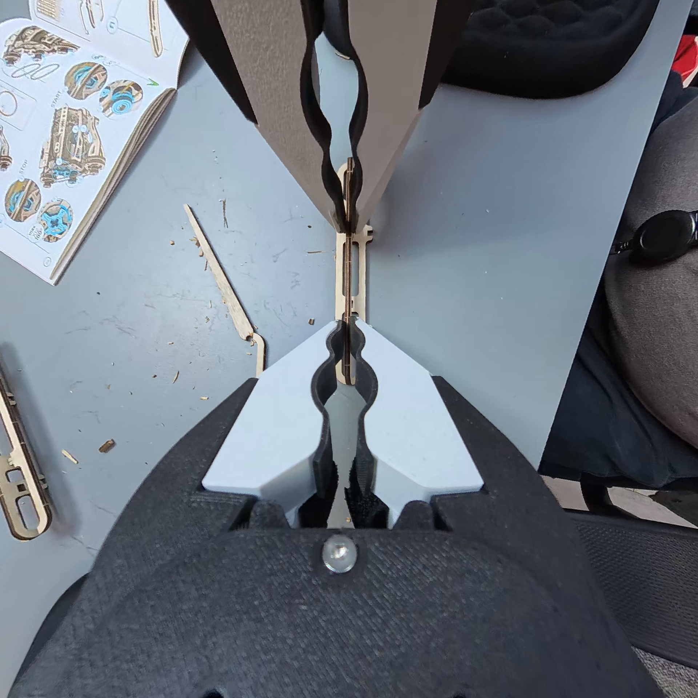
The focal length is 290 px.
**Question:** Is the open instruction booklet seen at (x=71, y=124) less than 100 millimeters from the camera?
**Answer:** No

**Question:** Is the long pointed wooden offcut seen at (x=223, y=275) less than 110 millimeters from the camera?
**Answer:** No

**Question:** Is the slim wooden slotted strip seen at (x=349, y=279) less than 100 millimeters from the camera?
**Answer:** No

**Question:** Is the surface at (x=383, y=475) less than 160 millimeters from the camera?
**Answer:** Yes

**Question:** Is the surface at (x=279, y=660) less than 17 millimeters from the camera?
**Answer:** No

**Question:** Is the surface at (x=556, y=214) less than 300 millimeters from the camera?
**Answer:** Yes

